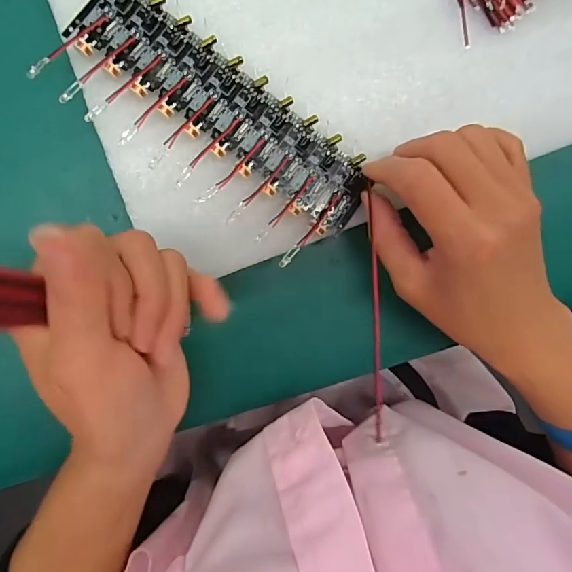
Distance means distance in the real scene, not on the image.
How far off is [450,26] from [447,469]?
0.22 m

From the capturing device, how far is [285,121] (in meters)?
0.22

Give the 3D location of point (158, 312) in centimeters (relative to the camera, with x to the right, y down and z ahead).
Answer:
(-4.8, 0.9, 16.4)

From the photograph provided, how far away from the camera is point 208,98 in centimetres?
20.8

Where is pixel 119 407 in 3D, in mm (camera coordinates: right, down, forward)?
(-56, 39, 149)

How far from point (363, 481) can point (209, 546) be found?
0.07m

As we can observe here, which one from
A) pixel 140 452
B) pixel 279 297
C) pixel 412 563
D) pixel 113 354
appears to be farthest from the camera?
pixel 279 297

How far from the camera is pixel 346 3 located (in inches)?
8.73

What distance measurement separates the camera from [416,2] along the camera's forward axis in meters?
0.23

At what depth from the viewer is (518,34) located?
24.4cm

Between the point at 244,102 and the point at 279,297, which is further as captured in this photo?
the point at 279,297

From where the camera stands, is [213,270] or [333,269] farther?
[333,269]

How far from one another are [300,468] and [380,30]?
0.21 metres

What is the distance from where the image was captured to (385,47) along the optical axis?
0.747 feet

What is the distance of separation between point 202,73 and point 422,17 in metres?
0.12

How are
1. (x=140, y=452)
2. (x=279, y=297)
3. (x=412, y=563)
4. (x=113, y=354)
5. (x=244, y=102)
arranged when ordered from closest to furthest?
1. (x=113, y=354)
2. (x=140, y=452)
3. (x=412, y=563)
4. (x=244, y=102)
5. (x=279, y=297)

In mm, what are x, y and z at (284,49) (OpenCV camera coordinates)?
(-1, -120, 217)

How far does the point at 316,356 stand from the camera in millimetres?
257

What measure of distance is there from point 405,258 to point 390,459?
9.2cm

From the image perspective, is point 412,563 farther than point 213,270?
No

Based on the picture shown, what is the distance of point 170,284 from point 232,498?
0.343 feet

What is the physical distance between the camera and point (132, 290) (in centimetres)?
15.5

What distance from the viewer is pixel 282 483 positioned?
0.21m
